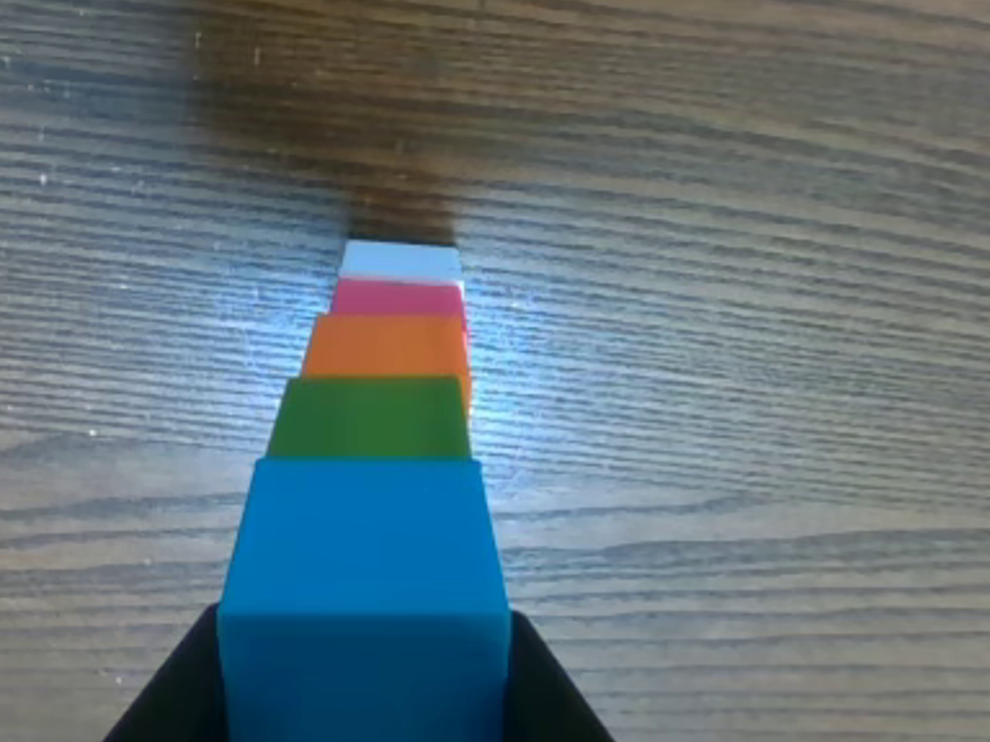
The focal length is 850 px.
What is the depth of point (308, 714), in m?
0.077
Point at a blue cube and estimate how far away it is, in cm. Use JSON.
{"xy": [364, 611], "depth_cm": 7.4}
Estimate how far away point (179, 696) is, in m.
0.072
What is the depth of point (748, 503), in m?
0.223
